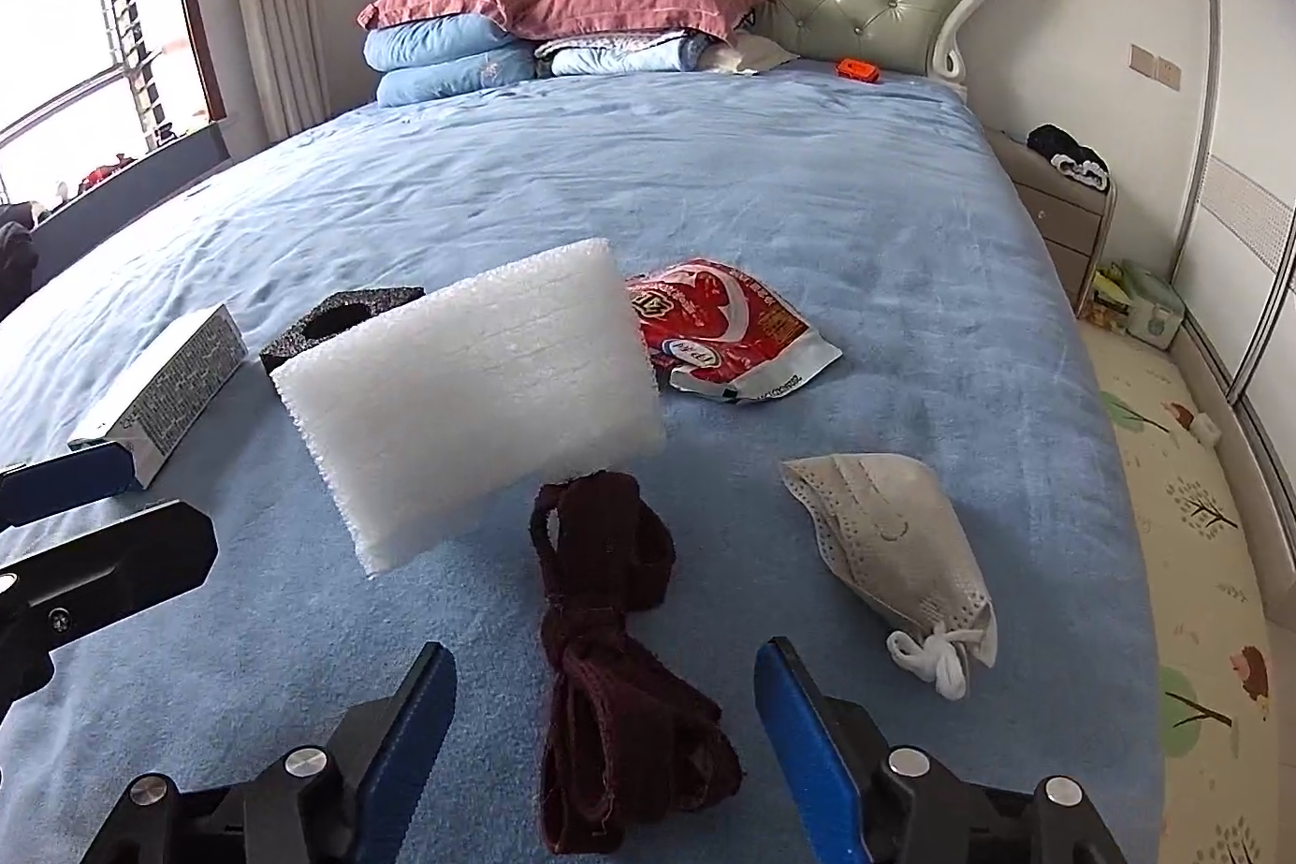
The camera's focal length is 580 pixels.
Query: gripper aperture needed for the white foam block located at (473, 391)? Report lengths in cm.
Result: ~4.9 cm
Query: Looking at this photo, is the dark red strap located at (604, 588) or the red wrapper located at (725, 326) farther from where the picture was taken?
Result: The red wrapper
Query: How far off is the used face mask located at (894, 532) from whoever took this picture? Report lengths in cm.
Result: ~13.4 cm
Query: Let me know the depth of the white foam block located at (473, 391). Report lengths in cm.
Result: ~12.2 cm
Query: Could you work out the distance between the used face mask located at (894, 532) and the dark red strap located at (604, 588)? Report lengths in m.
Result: ~0.076 m
